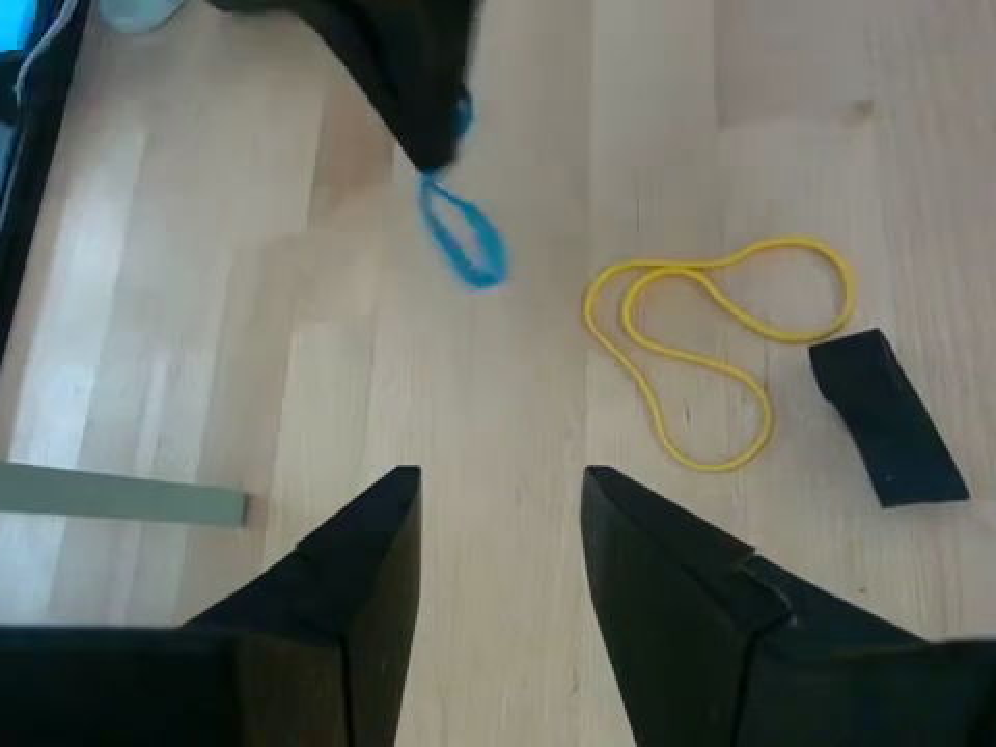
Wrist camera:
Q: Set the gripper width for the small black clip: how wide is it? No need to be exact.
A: 2 cm
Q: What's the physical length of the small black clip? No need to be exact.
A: 5 cm
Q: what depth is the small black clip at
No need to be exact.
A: 18 cm
